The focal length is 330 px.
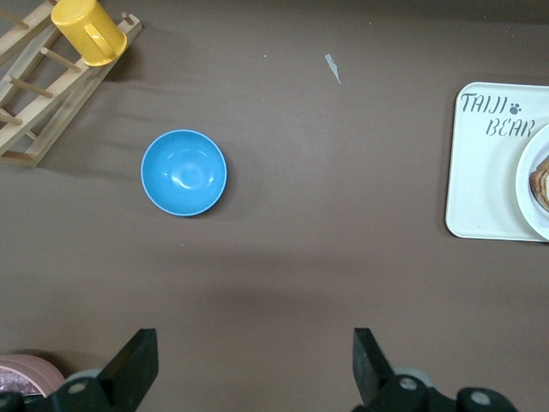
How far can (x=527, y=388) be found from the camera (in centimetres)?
60.0

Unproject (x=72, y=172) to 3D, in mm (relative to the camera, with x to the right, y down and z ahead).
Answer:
(-353, -63, 569)

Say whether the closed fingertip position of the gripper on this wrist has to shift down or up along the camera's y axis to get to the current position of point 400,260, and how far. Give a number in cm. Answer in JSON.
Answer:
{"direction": "down", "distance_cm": 2.7}

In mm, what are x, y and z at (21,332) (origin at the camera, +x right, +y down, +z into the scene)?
(-455, 219, 587)

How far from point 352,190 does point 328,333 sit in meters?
0.258

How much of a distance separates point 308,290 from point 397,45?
447mm

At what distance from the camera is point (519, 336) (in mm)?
594

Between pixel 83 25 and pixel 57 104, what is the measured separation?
17.1 centimetres

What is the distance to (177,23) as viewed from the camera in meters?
0.553

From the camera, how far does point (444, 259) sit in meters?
0.583

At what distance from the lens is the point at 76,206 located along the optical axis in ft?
1.880

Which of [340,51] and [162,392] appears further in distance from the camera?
[162,392]

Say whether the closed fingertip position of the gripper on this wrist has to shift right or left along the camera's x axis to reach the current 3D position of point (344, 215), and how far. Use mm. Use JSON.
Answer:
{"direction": "right", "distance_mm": 127}

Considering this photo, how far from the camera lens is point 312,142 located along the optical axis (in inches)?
22.39

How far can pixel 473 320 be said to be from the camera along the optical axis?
591 mm

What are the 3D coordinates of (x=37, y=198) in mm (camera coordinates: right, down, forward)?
(-417, -19, 572)

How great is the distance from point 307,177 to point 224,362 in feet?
1.186

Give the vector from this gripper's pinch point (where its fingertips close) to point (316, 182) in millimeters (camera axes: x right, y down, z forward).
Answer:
(77, -109, 409)

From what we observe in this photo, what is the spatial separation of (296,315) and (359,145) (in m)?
0.317

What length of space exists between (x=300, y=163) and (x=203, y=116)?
18.3 centimetres

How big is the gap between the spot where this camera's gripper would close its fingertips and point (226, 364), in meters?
0.486

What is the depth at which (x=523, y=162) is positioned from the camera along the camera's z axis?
57.0 centimetres

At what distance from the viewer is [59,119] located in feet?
1.797

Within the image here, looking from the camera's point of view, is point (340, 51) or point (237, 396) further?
point (237, 396)
